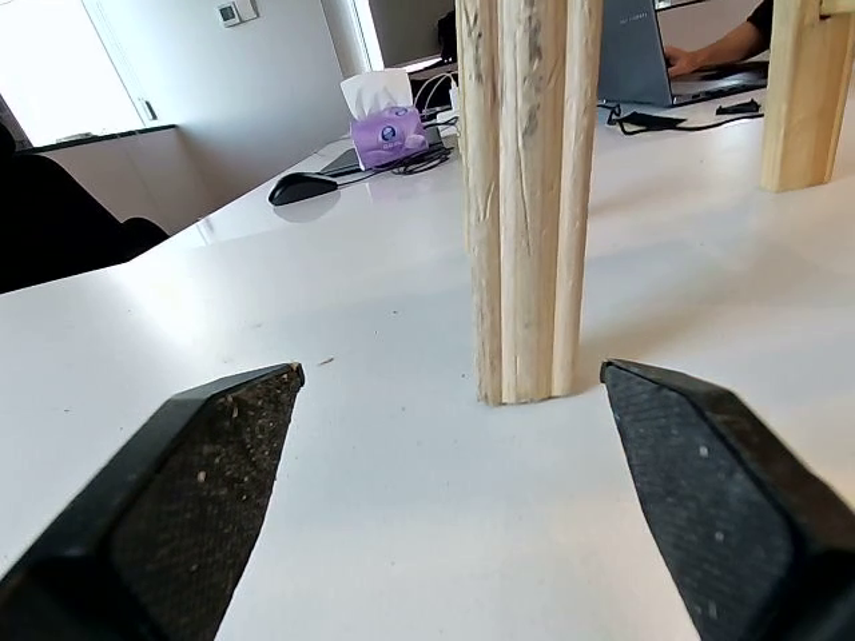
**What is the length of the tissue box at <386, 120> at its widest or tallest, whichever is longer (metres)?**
The length of the tissue box at <386, 120> is about 0.119 m.

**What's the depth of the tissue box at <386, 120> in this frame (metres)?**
Along the camera's viewing axis, the tissue box at <386, 120> is 0.661 m out.

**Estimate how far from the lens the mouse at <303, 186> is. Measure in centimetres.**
Relative to the camera, the mouse at <303, 186> sits at a depth of 65.3 cm.

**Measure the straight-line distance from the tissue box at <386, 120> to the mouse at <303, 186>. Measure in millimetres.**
The straight-line distance between the tissue box at <386, 120> and the mouse at <303, 186> is 172 mm.

